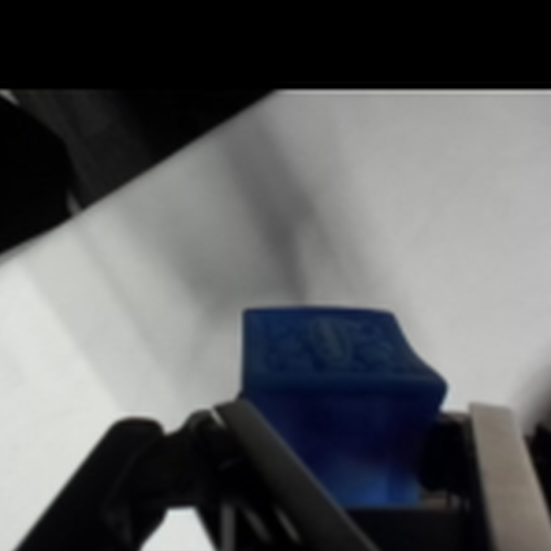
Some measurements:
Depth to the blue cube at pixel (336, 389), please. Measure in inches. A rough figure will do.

5

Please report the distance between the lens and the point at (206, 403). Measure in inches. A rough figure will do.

11

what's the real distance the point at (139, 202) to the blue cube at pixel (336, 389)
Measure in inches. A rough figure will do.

7

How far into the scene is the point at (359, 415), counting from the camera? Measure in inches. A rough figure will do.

5

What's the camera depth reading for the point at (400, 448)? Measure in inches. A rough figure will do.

5

